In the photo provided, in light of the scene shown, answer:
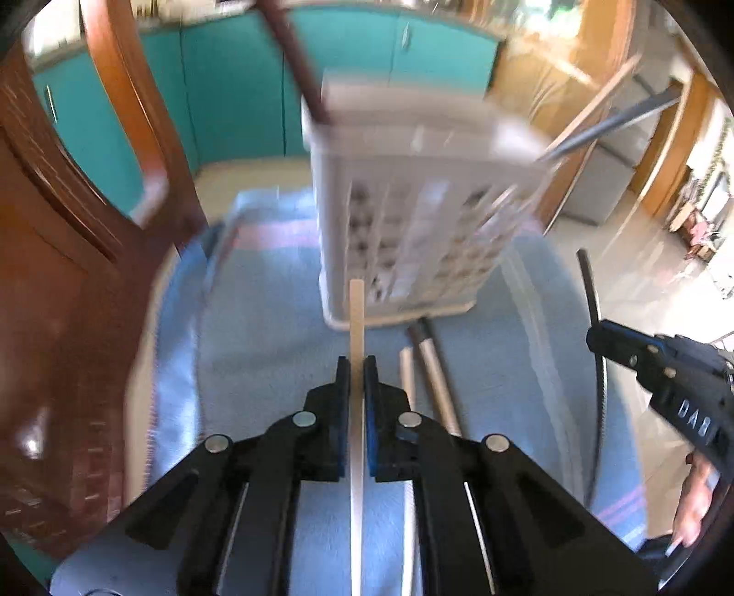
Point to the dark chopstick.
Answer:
(589, 284)

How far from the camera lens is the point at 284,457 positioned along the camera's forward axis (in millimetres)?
60

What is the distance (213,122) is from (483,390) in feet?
4.231

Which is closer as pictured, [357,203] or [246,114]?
[357,203]

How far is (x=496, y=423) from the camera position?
0.627ft

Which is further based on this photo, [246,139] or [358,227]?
[246,139]

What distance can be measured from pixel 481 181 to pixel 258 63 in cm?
112.5

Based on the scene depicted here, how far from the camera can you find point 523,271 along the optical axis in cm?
27.8

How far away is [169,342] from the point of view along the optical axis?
0.663 ft

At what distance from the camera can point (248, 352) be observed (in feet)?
0.686

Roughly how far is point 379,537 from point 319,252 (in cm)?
25.5

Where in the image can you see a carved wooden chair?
(69, 274)

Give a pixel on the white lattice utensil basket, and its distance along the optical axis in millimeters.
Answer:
(413, 239), 159 millimeters

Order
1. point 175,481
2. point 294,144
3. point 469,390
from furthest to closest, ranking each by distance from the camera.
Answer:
1. point 294,144
2. point 469,390
3. point 175,481

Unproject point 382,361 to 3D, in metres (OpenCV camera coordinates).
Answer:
(0.022, 0.053, 0.223)

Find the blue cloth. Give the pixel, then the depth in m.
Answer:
(257, 321), 0.227 m

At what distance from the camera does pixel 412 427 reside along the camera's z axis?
72 mm

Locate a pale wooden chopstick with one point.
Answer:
(357,312)

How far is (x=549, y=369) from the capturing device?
0.218 m

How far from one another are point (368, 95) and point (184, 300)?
0.223 meters

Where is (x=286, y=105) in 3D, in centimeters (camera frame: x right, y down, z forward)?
(-28.0, -76.8, 92.9)

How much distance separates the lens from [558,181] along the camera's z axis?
64.2 cm
